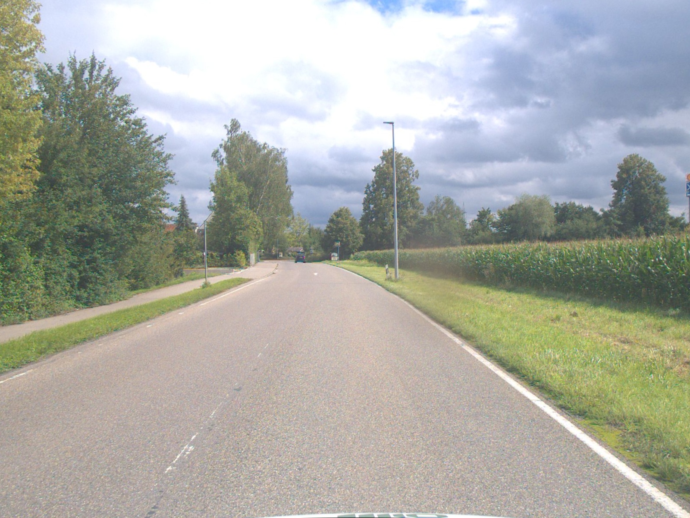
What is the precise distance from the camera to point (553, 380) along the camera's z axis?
788 centimetres

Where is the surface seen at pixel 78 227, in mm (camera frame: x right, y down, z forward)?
(-10459, -1182, 27522)

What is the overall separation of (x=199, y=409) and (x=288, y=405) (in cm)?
86

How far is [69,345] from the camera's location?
11876 millimetres

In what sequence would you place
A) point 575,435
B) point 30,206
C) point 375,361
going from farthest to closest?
point 30,206
point 375,361
point 575,435

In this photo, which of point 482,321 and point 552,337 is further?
point 482,321

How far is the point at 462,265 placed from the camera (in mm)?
45000

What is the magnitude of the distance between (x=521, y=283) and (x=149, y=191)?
680 inches

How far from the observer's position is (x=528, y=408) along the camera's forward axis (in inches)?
268

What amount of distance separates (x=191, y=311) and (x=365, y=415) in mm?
13454

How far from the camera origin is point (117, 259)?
30.1 meters

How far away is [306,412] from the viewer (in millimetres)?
6714

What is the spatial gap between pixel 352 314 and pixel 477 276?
25.3m

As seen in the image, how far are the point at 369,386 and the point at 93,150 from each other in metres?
22.8

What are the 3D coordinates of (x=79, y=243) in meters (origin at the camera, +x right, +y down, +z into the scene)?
(-10.40, -0.59, 27.45)

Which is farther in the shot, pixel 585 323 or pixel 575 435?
pixel 585 323

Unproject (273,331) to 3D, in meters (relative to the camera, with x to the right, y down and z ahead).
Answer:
(-1.40, 1.35, 13.62)

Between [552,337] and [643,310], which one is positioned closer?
[552,337]

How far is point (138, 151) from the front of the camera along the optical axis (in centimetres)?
2967

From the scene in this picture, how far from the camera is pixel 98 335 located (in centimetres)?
1318

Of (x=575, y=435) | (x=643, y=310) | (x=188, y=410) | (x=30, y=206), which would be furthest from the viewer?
(x=30, y=206)

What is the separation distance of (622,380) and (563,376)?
66 cm

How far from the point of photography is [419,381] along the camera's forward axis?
27.0 ft
